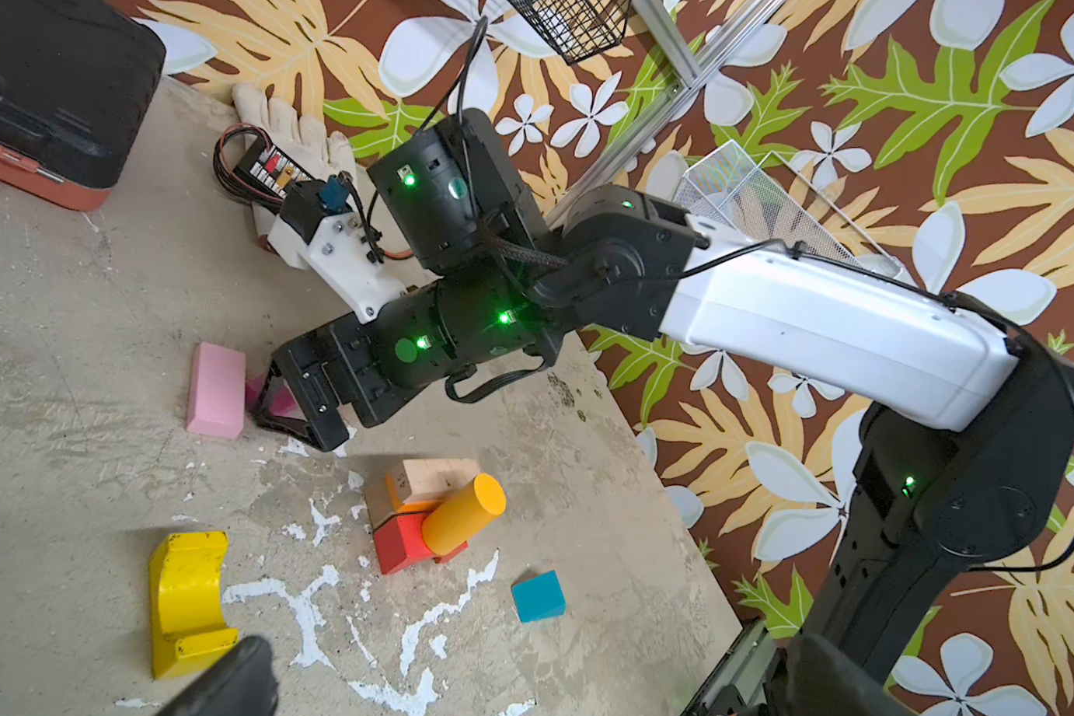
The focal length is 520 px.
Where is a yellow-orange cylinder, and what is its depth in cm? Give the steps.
Pixel: (480, 500)
Opposite edges: (426, 544), (501, 486)
Size in the image = √((501 − 426)² + (544 − 486)²) = 95 px
Real size ≈ 6.6 cm
Depth = focal length × real size ÷ size in the image = 520 × 6.6 ÷ 95 = 36.1 cm
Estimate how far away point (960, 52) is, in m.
0.68
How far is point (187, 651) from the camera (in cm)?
24.0
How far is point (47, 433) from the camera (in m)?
0.27
